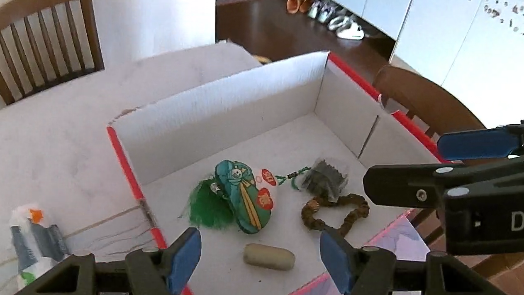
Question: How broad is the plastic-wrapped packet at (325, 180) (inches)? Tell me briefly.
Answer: For the plastic-wrapped packet at (325, 180), the width is 1.8 in.

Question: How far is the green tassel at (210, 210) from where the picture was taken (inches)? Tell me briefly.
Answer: The range from the camera to the green tassel at (210, 210) is 13.3 in.

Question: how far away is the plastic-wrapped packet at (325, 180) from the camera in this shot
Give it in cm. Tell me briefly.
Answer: The plastic-wrapped packet at (325, 180) sits 35.1 cm from the camera.

